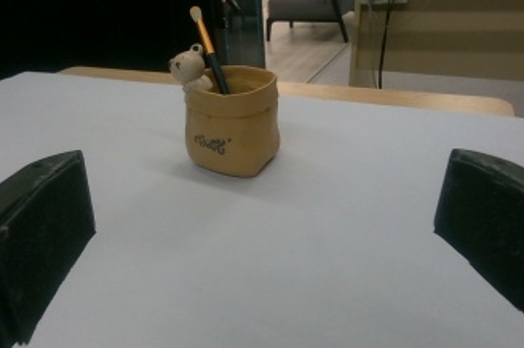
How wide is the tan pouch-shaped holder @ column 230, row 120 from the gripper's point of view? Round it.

8 centimeters.

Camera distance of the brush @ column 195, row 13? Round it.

31 centimeters.

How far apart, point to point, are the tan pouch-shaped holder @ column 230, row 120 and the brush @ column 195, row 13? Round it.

12 centimeters.

